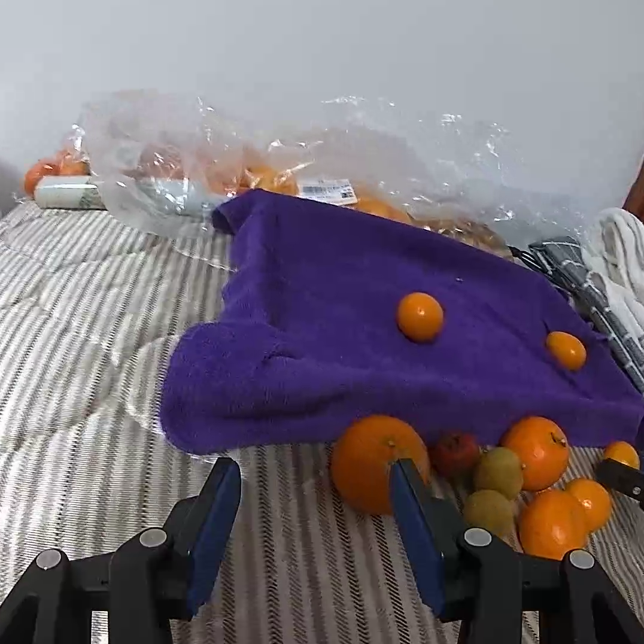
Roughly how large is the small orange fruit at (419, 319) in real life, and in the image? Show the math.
Actual size ≈ 3.2 cm
Endpoints: (419, 292), (419, 342)
Apparent size = 342 - 292 = 50 px
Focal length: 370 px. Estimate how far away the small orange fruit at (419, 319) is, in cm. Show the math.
Distance from the camera = focal length × actual size / apparent size = 370 × 3.2 / 50 = 23.7 cm
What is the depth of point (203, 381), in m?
0.13
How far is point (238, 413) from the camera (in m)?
0.14
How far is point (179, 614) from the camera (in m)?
0.06
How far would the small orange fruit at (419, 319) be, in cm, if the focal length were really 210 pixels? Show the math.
Distance from the camera = focal length × actual size / apparent size = 210 × 3.2 / 50 = 13.4 cm
